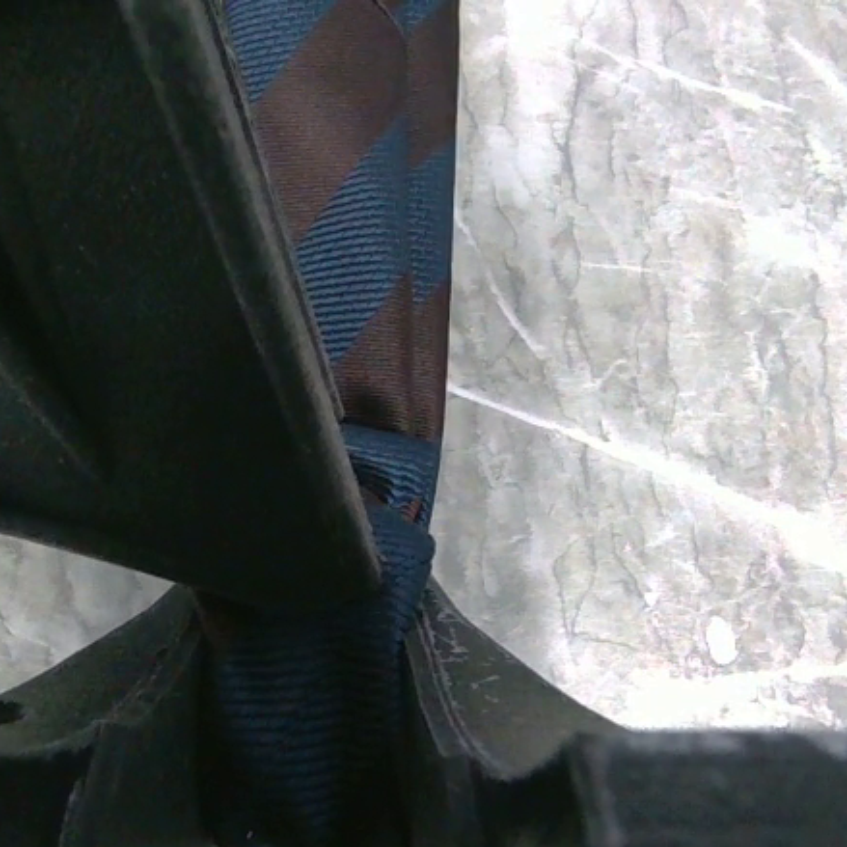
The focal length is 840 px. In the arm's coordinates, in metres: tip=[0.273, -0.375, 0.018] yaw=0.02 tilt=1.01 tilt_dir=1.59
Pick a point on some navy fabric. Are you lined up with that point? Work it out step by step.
Navy fabric: at (311, 714)
Where the gripper would land if lowered vertically: (320, 565)
Error right in the image ≈ 0.001 m
Error up in the image ≈ -0.020 m
Image right, in the arm's axes = (cos(yaw), sin(yaw)) = (cos(0.02), sin(0.02)) = (1.000, 0.020)
Image up, in the arm's axes = (-sin(yaw), cos(yaw)) = (-0.020, 1.000)
Move = error right * image right + error up * image up = 0.001 * (1.000, 0.020) + (-0.020) * (-0.020, 1.000) = (0.001, -0.020) m
Goal = tip + move = (0.273, -0.375) + (0.001, -0.020) = (0.274, -0.395) m
Length of the move = sqrt(0.001^2 + (-0.020)^2) = 0.02002 m
Lined up (within 0.02 m)? 0.02002 >= 0.02, so no
